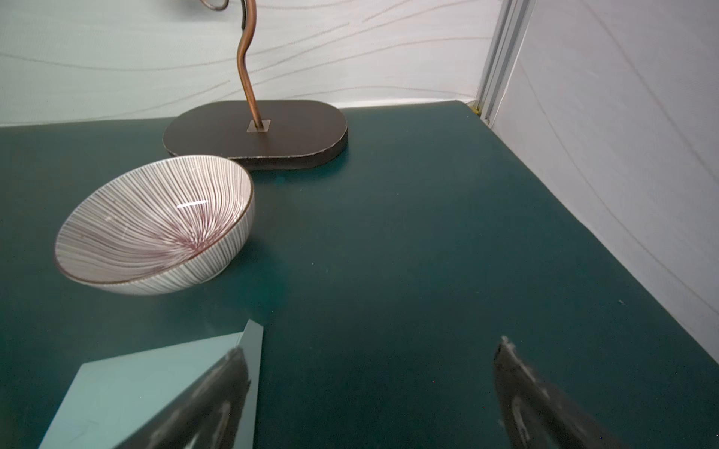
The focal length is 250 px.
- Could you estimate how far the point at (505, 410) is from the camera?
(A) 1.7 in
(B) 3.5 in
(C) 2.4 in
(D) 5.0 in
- (B) 3.5 in
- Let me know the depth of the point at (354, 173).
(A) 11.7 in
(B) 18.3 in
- (A) 11.7 in
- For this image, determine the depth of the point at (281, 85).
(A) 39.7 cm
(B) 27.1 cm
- (A) 39.7 cm
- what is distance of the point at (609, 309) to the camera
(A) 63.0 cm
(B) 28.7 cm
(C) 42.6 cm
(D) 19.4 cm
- (D) 19.4 cm
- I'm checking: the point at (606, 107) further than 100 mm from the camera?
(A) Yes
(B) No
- (A) Yes
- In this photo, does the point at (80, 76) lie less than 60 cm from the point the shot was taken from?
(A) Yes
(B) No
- (A) Yes
